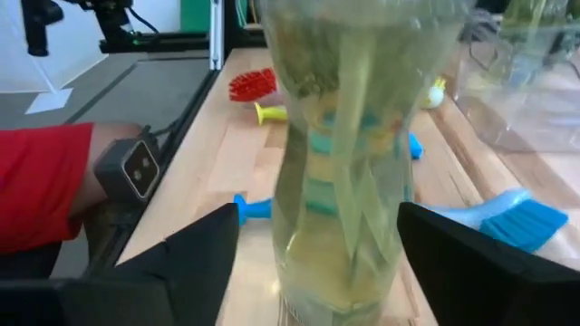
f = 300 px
If the photo is rotated 180 degrees, on which side of the red brush @ (x=252, y=85) does the teal brush @ (x=514, y=218) appear, right or left? Answer in JSON. -> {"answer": "left"}
Treating the picture as a map oriented with north at the top, which is further south: the red brush @ (x=252, y=85) or the teal brush @ (x=514, y=218)? Answer in JSON. -> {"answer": "the teal brush"}
Suppose the frame were flipped horizontally; would the teal brush @ (x=514, y=218) then be leftward of the red brush @ (x=252, y=85)? Answer in JSON. -> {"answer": "yes"}
If you scatter-plot the objects' pixel coordinates on matplotlib's default y-up axes without inverting them, which of the teal brush @ (x=514, y=218) or the red brush @ (x=252, y=85) is plotted lower? Answer in JSON. -> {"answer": "the red brush"}
